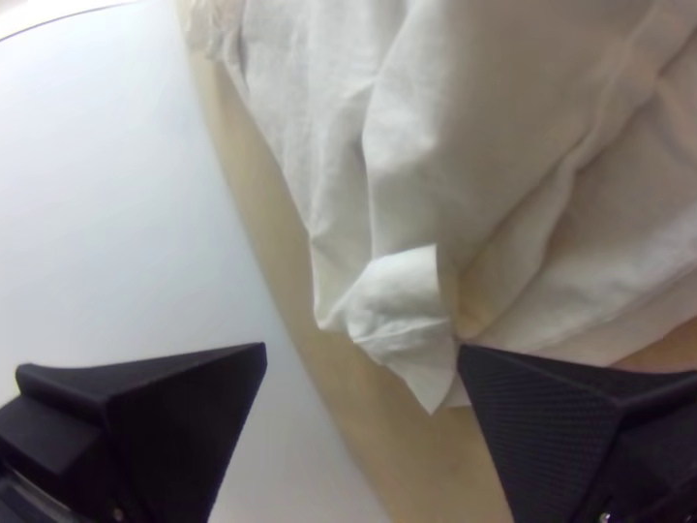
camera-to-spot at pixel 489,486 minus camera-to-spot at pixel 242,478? Depth difference is -209 mm.
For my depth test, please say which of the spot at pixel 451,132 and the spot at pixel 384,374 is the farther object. The spot at pixel 384,374 is the more distant one.
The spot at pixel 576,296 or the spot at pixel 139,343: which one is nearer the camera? The spot at pixel 576,296 is closer.
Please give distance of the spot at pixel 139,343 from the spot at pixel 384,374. Approximately 378 mm.
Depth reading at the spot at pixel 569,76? It's about 81 mm away.
